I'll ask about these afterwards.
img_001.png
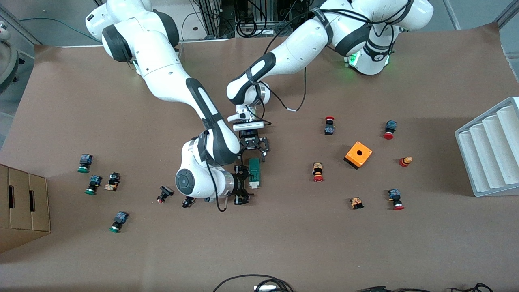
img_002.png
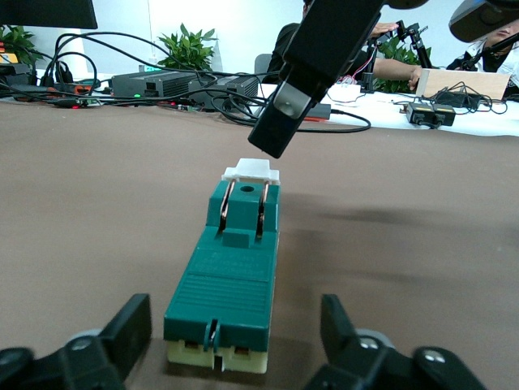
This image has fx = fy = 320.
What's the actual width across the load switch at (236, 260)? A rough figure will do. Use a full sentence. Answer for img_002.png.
The width across the load switch at (236, 260) works out to 4 centimetres.
